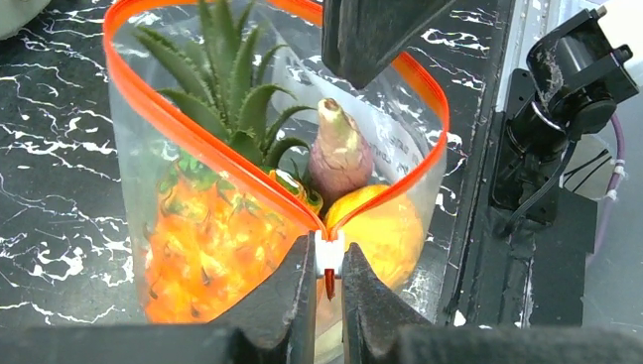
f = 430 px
Between pixel (361, 241) and pixel (46, 19), the one that lies farther from the camera is pixel (46, 19).
The camera is separated from pixel (514, 193) by 44.0 centimetres.
The depth of pixel (576, 87) is 35.4 centimetres.
From the viewpoint of this photo, pixel (141, 46) is 20.3 centimetres away.
In this image, the depth of pixel (116, 173) is roughly 41.7 centimetres.
